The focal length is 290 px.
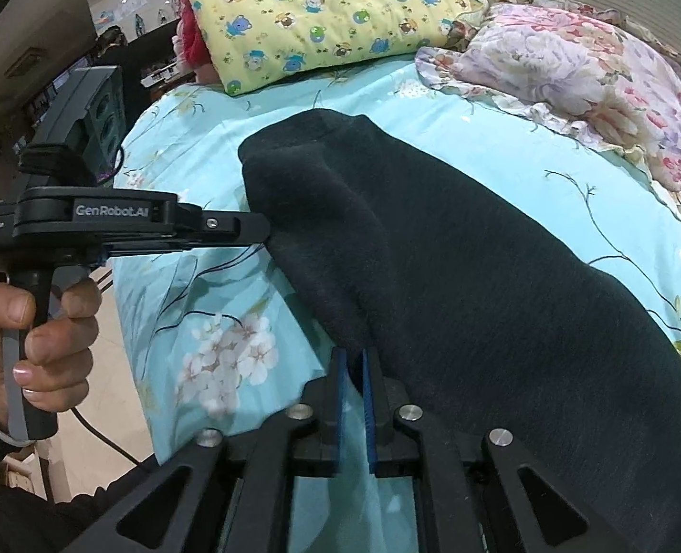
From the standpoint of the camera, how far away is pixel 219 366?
164mm

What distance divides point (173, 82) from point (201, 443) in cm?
244.1

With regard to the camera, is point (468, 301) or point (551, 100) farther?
point (551, 100)

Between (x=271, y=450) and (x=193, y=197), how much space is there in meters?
0.286

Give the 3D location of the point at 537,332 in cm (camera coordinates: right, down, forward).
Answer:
(9.9, 2.8, 12.3)

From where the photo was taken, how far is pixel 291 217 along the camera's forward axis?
18.4cm

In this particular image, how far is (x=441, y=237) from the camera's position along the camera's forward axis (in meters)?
0.163

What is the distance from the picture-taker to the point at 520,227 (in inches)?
6.04

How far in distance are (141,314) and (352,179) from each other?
0.202 m

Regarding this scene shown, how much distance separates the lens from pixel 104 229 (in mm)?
90

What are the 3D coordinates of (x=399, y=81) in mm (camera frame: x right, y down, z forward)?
(78, -268, 332)

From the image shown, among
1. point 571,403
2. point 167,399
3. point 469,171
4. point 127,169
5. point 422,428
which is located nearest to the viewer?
point 422,428

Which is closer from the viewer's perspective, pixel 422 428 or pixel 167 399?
pixel 422 428

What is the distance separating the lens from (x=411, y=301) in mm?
146

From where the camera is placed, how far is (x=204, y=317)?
0.612 ft

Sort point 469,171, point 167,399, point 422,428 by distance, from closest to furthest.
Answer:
point 422,428
point 167,399
point 469,171

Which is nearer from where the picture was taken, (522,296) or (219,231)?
(522,296)

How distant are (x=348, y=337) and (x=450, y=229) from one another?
8.7cm

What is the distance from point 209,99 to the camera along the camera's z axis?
329mm

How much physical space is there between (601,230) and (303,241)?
23.7 centimetres

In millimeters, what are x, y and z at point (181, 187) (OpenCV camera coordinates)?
(-184, -103, 291)

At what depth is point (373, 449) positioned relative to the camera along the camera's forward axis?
0.068 metres

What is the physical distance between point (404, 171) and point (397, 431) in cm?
17.0
